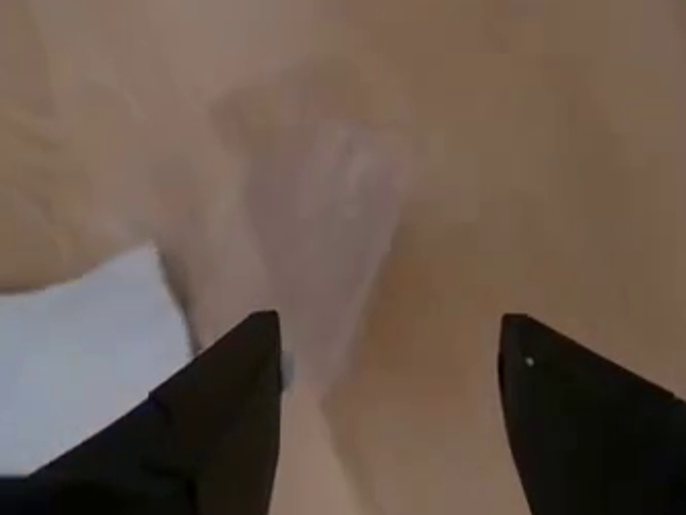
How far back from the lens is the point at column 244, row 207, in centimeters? 17.9 centimeters
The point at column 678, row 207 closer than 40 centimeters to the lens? yes
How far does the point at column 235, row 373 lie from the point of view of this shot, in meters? 0.081 meters
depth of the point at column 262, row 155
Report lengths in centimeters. 17.8 centimeters
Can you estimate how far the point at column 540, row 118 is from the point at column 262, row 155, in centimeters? 7.4 centimeters
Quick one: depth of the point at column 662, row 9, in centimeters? 16.4 centimeters
